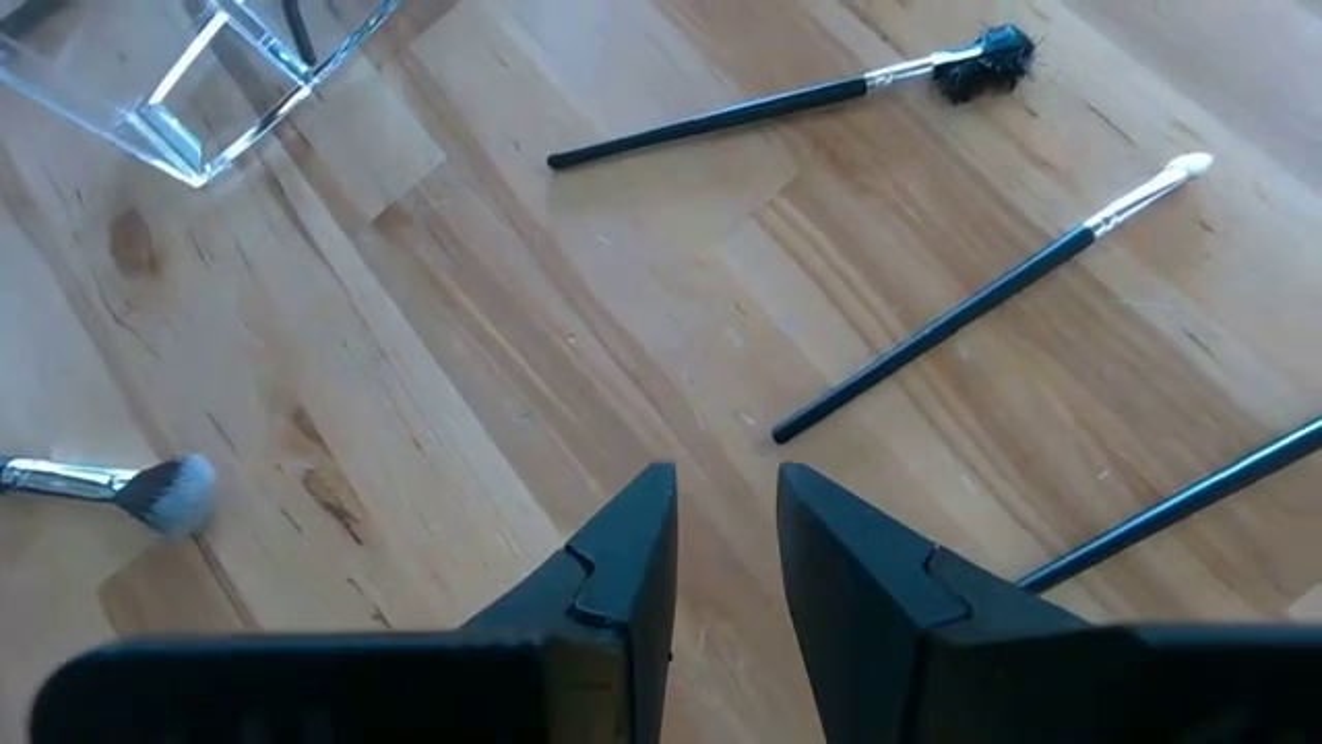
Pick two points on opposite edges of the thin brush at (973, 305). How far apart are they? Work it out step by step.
True span ≈ 14.7 cm
Edges: (774, 436), (1205, 155)
Span in pixels = √((1205 − 774)² + (436 − 155)²) = 515 px
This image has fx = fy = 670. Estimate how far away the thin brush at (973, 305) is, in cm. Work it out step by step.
Depth = focal length × true span ÷ span in pixels = 670 × 14.7 ÷ 515 = 19.1 cm
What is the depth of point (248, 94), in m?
0.249
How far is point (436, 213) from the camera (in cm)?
22.5
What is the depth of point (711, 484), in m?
0.191
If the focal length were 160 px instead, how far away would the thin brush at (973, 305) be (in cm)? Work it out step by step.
Depth = focal length × true span ÷ span in pixels = 160 × 14.7 ÷ 515 = 4.6 cm
